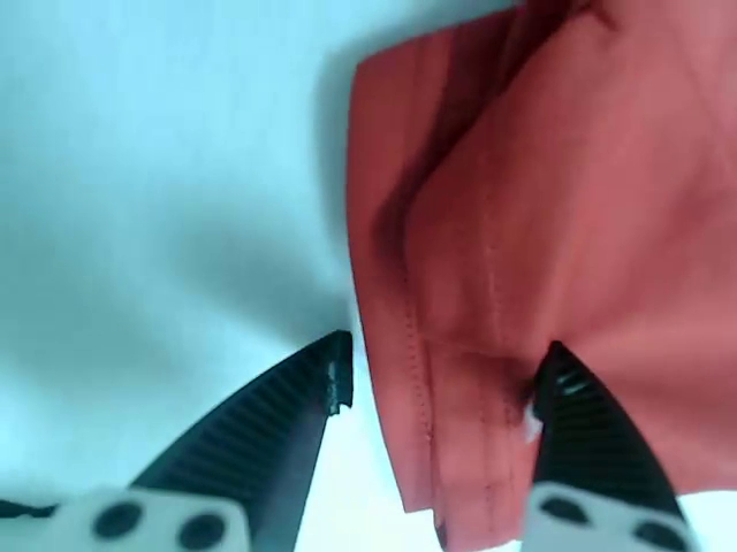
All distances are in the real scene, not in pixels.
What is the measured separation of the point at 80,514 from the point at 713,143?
0.433 feet

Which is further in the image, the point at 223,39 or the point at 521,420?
the point at 521,420

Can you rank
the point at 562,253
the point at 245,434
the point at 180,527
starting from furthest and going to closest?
the point at 562,253
the point at 245,434
the point at 180,527

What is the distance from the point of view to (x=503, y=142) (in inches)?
4.16

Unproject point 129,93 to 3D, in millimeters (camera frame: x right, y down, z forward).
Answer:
(-48, -35, 101)

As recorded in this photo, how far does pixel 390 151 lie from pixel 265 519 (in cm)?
7.1

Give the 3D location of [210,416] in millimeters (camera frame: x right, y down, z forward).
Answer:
(-31, 25, 94)

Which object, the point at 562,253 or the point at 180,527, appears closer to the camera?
the point at 180,527

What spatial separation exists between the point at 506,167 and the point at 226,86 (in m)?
0.058

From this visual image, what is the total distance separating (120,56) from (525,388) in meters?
0.110

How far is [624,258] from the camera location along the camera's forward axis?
0.120 m

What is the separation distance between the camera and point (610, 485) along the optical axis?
0.269ft

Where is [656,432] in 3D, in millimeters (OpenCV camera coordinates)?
(72, 41, 135)

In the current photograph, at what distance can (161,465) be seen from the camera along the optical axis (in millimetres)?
83

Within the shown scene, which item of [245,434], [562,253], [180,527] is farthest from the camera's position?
[562,253]

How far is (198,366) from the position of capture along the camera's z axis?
4.85 inches

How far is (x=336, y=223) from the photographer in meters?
0.111

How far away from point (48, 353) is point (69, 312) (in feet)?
0.041

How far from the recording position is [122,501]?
73 mm

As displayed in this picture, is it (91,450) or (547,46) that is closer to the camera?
(547,46)

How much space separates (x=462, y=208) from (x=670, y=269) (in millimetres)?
53

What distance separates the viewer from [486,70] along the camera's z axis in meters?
0.103

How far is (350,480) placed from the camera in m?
0.138
